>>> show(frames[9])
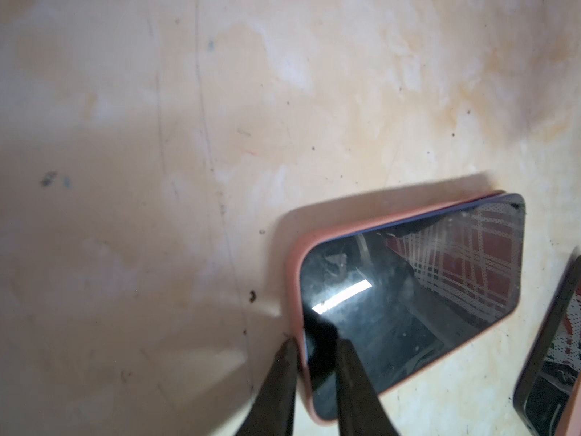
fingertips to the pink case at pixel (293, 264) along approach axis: 0.9 centimetres
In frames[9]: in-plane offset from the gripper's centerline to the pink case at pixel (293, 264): Left: 0.7 centimetres; up: 3.4 centimetres
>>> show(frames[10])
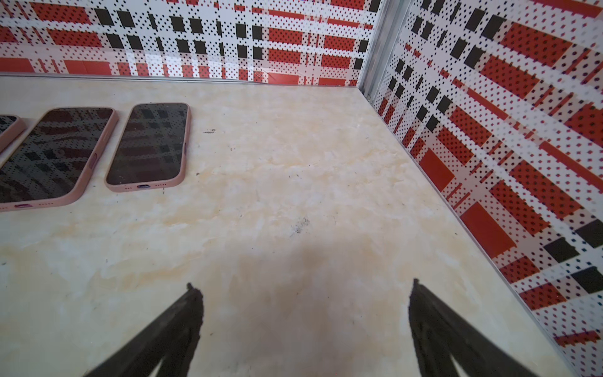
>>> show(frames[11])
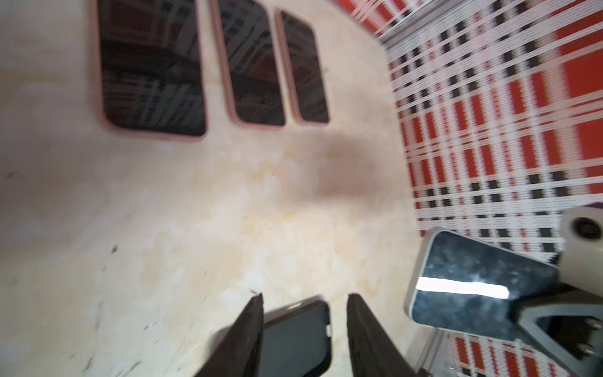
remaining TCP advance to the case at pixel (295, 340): 8.0 centimetres
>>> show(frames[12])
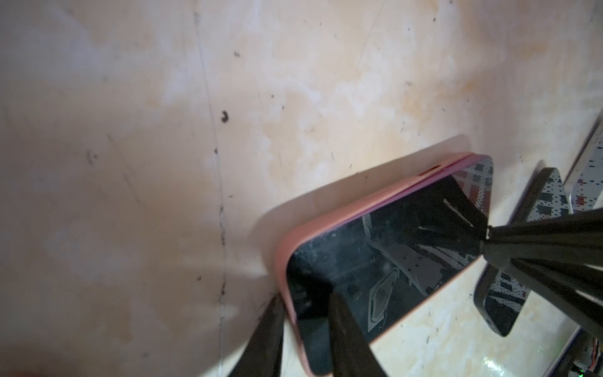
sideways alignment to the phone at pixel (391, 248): Right: 4.5 centimetres
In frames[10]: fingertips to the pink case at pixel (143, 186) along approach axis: 13.9 centimetres
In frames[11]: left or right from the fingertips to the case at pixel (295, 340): Left
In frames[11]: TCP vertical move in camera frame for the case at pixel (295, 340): Down
